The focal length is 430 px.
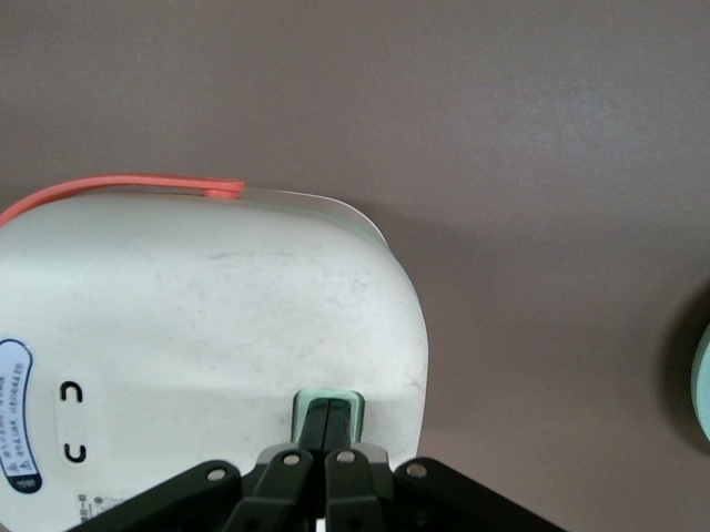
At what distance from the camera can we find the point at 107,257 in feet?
0.467

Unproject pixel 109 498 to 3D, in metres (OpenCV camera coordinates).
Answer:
(-0.095, 0.088, 0.161)

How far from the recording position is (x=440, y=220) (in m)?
0.327

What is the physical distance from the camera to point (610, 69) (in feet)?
0.996

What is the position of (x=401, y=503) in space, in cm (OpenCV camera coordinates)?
(1.0, 5.6, 10.0)

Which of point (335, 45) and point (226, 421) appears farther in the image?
point (335, 45)

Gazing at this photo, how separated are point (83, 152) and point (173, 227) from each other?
22.6 centimetres

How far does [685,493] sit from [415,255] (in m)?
0.338

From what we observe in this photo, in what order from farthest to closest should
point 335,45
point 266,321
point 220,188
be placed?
point 335,45 > point 220,188 > point 266,321

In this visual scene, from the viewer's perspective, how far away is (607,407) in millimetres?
366

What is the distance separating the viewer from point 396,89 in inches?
12.01

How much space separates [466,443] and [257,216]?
310mm

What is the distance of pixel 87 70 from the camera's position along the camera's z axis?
29.9cm

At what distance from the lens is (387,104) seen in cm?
30.7

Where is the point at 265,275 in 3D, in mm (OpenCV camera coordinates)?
(-32, 3, 145)

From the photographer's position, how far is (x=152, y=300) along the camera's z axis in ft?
0.471

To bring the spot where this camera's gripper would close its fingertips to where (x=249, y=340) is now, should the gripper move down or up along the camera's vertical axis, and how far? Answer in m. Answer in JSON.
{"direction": "up", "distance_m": 0.027}

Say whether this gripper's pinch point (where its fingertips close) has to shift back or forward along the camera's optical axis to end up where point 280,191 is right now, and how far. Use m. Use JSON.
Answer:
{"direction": "forward", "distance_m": 0.163}

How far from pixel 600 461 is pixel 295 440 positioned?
13.57 inches

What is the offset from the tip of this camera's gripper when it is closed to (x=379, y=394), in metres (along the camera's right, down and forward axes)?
(0.017, -0.007, 0.000)

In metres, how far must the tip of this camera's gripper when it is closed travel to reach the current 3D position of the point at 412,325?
0.043

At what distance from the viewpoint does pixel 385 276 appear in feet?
0.506

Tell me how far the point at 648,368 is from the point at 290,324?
34.6 cm

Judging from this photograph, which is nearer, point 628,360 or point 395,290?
point 395,290

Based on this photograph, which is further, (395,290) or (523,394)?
(523,394)

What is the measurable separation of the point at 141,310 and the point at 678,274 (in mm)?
383

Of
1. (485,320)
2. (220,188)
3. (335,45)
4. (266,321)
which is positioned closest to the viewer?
(266,321)
